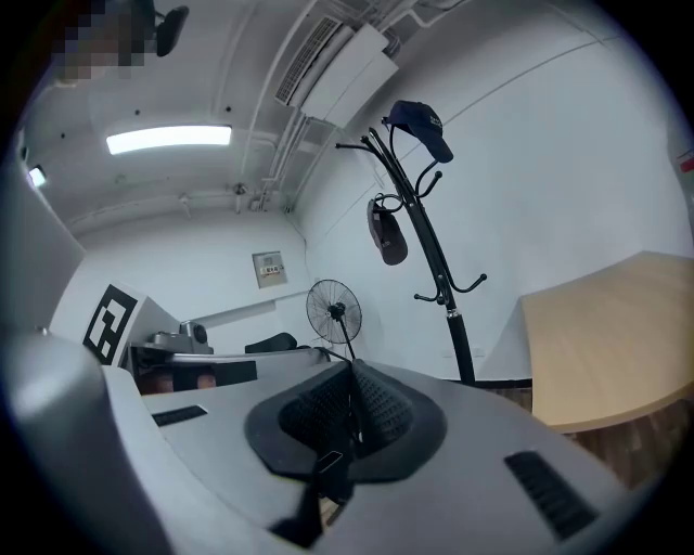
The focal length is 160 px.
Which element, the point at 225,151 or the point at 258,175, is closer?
the point at 225,151

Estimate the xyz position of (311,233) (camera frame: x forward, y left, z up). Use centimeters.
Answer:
(263.5, 61.5, 74.0)

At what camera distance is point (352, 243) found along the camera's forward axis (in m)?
1.986

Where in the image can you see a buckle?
(331, 464)

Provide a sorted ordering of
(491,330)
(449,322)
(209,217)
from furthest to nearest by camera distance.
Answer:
(209,217), (491,330), (449,322)

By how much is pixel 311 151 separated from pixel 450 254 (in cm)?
218.3

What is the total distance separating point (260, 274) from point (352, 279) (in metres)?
1.450

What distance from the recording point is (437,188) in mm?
1119

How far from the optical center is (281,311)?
8.087 feet

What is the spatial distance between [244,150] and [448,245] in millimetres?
2486

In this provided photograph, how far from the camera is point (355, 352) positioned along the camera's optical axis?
2.404m

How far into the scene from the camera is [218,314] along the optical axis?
1.916 metres

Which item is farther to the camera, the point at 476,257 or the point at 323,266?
the point at 323,266

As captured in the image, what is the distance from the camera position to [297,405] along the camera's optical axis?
0.192 feet

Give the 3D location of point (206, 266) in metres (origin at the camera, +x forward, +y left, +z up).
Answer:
(1.919, 2.036, 0.173)

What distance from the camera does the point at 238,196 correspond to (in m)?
2.057

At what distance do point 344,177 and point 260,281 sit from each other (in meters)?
1.907

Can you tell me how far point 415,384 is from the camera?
0.240 feet
